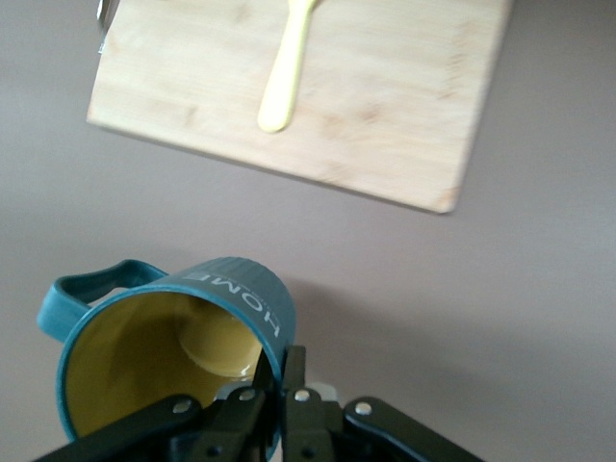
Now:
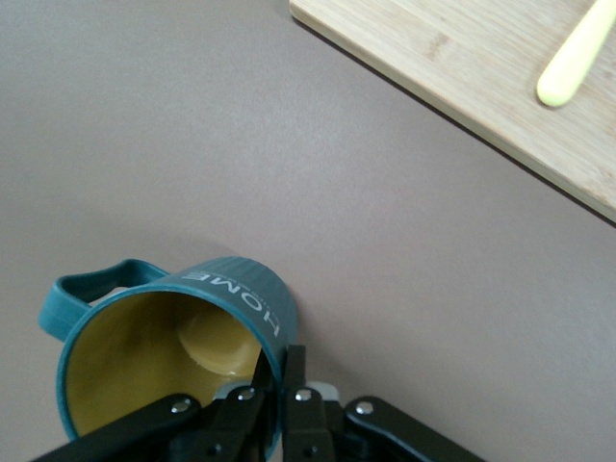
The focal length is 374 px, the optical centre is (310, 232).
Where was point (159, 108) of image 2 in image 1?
[32, 217]
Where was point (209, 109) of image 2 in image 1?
[64, 207]
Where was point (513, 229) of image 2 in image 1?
[287, 224]
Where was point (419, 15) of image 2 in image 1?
[172, 98]
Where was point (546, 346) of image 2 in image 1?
[336, 301]
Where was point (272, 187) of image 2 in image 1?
[119, 247]
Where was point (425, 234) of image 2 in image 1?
[228, 247]
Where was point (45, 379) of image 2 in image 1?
[15, 425]
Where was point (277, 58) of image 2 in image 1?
[96, 157]
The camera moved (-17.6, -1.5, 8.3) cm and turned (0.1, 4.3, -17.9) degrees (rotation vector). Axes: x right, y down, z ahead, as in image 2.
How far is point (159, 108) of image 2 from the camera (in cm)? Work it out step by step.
Same point in image 1: (32, 217)
Lens distortion: small
With the camera's turn undone = (32, 217) rotated by (-0.1, -4.3, 17.9) degrees = (6, 122)
Parallax in x = 6 - 159 = -153 px
Pixels from centre = 6 - 310 = -304 px
Depth = (focal length * move right - pixels from centre * move ahead) / parallax = (374 * (-17.6) - (-304) * 8.3) / (-153) = (-6582.4 - (-2523.2)) / (-153) = -4059.2 / (-153) = 26.5 cm
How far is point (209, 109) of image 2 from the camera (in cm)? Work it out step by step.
Same point in image 1: (64, 207)
Lens distortion: small
With the camera's turn undone = (64, 207) rotated by (-0.1, -4.3, 17.9) degrees = (43, 123)
Parallax in x = 43 - 209 = -166 px
Pixels from centre = 43 - 310 = -267 px
Depth = (focal length * move right - pixels from centre * move ahead) / parallax = (374 * (-17.6) - (-267) * 8.3) / (-166) = (-6582.4 - (-2216.1)) / (-166) = -4366.3 / (-166) = 26.3 cm
